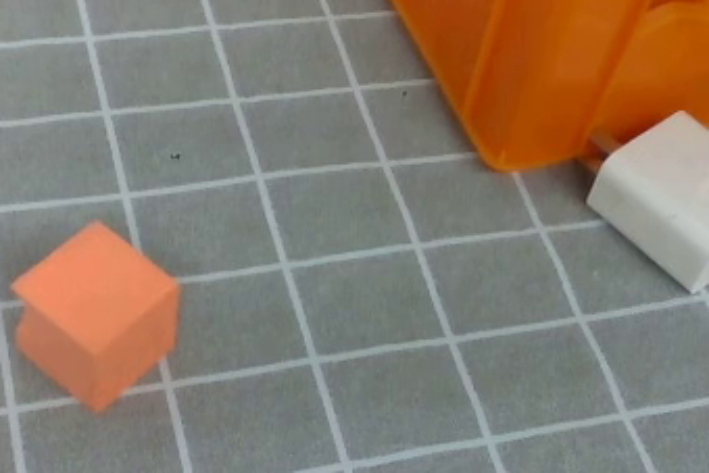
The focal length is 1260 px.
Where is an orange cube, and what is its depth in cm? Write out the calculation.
Position in the image: (101, 317)
Edge pixels: (43, 260), (150, 368)
Size in the image = √((150 − 43)² + (368 − 260)²) = 152 px
Physical size ≈ 4.9 cm
Distance from the camera = focal length × physical size / size in the image = 1260 × 4.9 / 152 = 40.6 cm
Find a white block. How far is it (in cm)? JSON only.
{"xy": [674, 188], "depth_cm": 45.2}
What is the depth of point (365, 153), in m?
0.482
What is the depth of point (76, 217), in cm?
44.4
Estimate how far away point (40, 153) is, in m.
0.459
